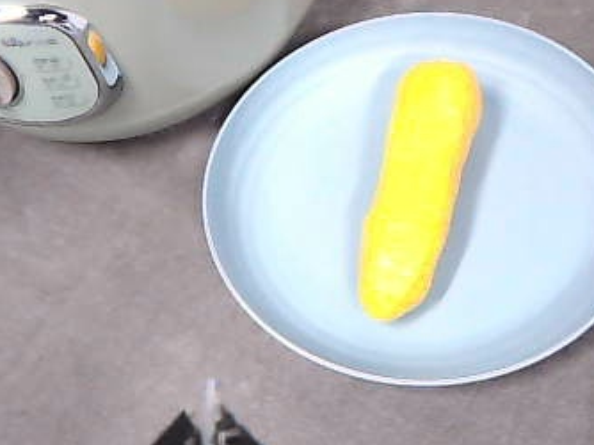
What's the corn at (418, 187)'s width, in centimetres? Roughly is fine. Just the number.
4
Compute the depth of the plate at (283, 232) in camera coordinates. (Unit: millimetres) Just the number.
394
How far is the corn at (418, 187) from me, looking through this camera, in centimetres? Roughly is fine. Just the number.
36
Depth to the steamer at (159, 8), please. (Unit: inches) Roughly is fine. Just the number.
14
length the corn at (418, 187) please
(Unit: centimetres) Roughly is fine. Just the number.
13
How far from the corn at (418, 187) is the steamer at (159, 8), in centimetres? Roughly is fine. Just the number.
14
